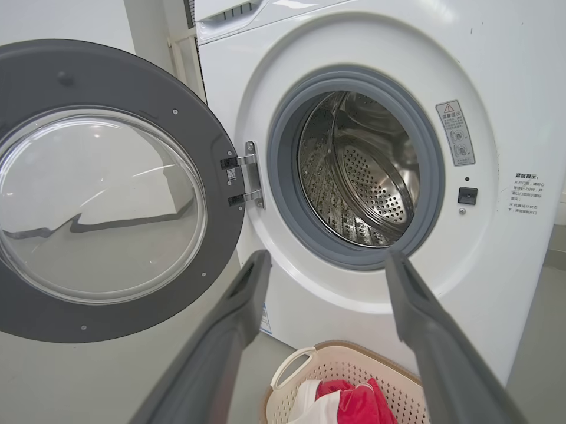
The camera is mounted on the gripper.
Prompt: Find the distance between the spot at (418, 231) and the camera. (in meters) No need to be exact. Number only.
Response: 0.41

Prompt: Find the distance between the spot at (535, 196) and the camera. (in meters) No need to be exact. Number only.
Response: 0.29

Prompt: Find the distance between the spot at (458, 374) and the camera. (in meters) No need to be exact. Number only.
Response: 0.06

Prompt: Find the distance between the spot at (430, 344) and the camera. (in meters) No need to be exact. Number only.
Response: 0.06

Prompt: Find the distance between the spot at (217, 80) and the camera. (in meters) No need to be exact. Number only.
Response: 0.59

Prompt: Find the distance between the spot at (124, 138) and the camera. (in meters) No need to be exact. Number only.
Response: 0.46

